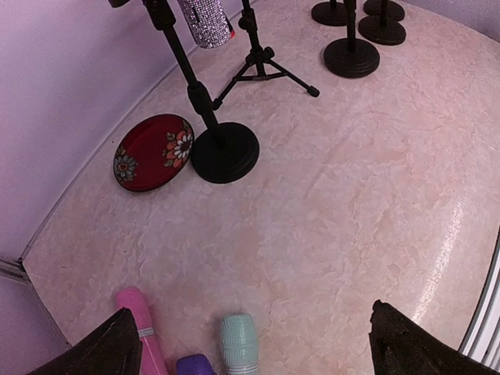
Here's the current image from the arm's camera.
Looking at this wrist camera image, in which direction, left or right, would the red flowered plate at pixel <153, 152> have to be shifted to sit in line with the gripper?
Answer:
right
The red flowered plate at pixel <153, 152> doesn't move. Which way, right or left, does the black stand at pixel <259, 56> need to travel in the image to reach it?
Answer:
left
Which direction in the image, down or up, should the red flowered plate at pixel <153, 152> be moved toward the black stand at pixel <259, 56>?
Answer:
up
